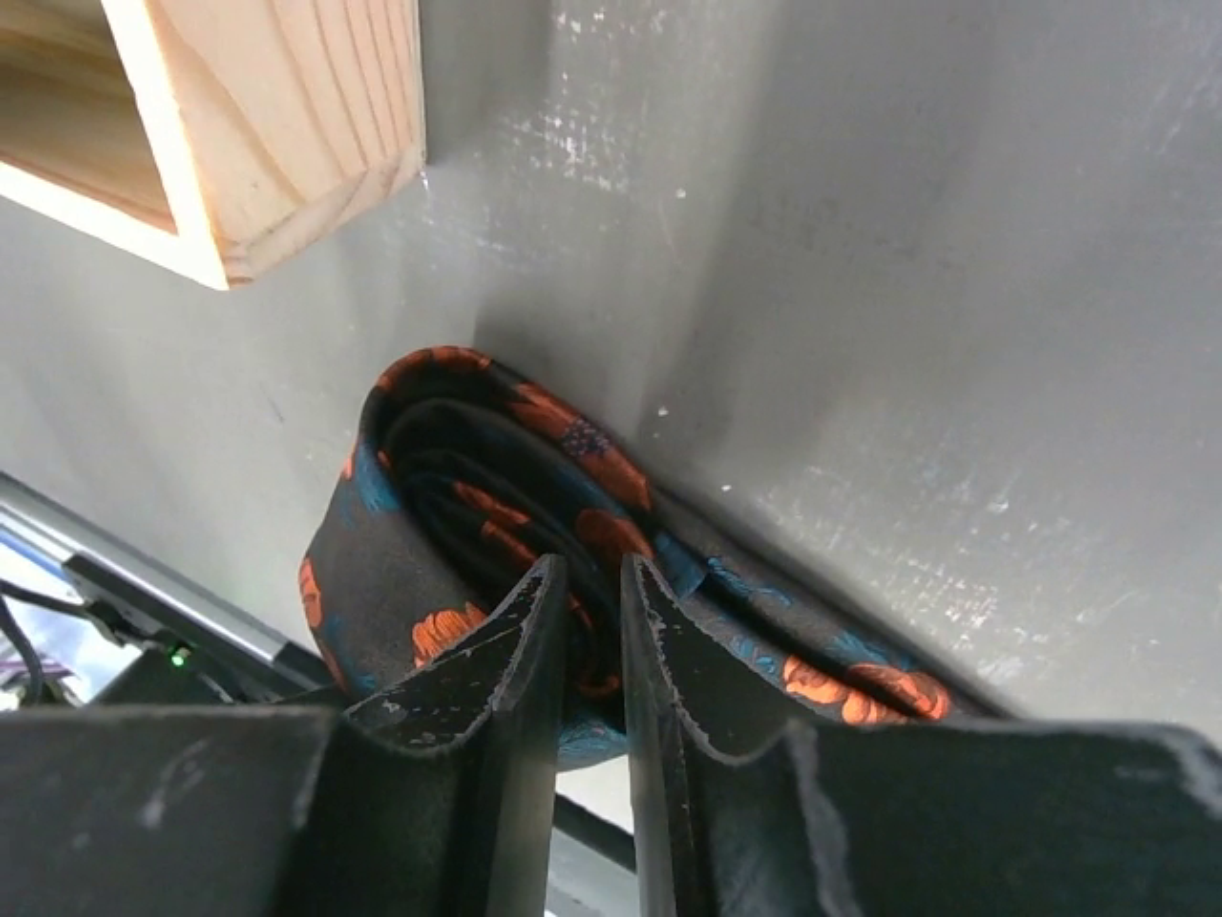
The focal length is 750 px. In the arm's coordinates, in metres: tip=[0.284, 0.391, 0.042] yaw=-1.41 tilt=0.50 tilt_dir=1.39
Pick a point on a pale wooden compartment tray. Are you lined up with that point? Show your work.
Pale wooden compartment tray: at (205, 134)
Spot straight below the gripper: (613, 536)
Gap right in the picture ≈ -0.041 m
Gap up in the picture ≈ 0.084 m
Picture right, in the arm's axes = (cos(yaw), sin(yaw)) = (cos(-1.41), sin(-1.41)) = (0.160, -0.987)
Picture up, in the arm's axes = (-sin(yaw), cos(yaw)) = (0.987, 0.160)
Move = gap right × picture right + gap up × picture up = -0.041 × (0.160, -0.987) + 0.084 × (0.987, 0.160) = (0.076, 0.054) m
Target = tip + move = (0.284, 0.391) + (0.076, 0.054) = (0.360, 0.445) m
Length of the move = √(0.076² + 0.054²) = 0.093 m
Lined up (within 0.02 m)? 0.093 ≥ 0.02, so no
